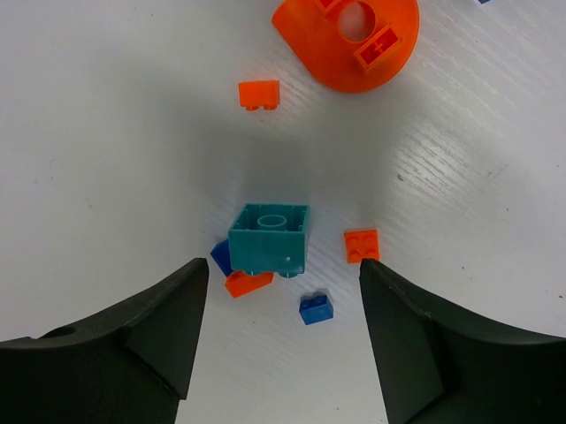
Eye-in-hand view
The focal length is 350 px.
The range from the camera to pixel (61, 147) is 0.17 meters.
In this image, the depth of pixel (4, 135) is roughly 0.17 meters.
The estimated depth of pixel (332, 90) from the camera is 0.15 meters.
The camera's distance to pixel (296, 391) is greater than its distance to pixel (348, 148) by 0.06 meters.
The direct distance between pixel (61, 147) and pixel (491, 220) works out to 0.21 meters.
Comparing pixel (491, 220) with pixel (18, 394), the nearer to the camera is pixel (18, 394).
